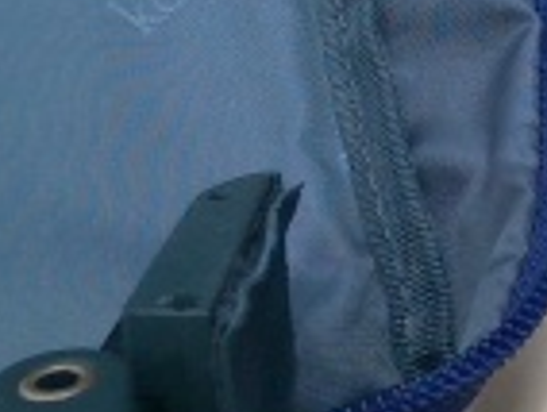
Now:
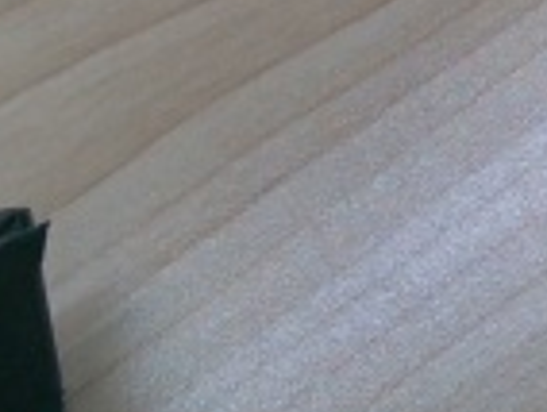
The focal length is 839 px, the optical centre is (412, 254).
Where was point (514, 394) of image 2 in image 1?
out of view
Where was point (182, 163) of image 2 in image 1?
out of view
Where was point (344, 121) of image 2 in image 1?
out of view
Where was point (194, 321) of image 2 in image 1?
out of view
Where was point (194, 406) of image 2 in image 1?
out of view
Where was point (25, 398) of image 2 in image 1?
on the gripper
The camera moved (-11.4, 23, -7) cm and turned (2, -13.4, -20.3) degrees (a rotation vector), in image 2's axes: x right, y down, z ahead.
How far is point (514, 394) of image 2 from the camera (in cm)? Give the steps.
In image 1: out of view, so can't triangulate
Depth ~ 9.8 cm
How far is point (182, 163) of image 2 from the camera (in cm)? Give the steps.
In image 1: out of view, so can't triangulate
Depth ~ 10.9 cm
